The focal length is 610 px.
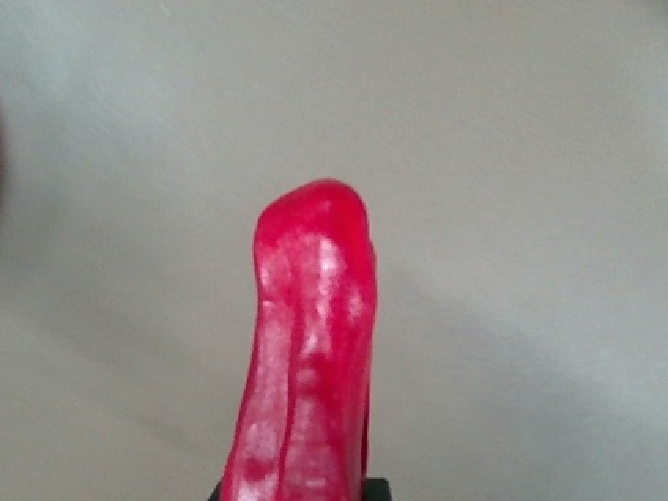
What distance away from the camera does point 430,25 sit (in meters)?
0.355

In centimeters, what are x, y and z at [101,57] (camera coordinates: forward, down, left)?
(34.7, -10.6, 12.8)

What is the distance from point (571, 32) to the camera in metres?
0.357

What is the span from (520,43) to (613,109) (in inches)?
2.63

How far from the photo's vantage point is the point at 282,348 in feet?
0.403

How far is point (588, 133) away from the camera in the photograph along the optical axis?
361 mm

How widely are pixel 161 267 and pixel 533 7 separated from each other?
10.17 inches

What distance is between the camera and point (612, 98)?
1.179 ft

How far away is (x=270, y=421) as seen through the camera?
121 mm

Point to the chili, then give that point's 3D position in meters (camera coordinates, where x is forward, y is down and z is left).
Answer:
(304, 393), at (0.120, 0.028, 0.006)

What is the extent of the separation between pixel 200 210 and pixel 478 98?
171 mm

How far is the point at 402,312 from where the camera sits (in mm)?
362

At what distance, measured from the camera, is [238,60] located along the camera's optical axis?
0.351 metres

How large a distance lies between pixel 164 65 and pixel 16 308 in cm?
16.2

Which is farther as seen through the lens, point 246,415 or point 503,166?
point 503,166

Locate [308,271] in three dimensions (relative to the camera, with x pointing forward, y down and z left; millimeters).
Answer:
(123, 4, 5)

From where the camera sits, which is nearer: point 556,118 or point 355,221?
point 355,221
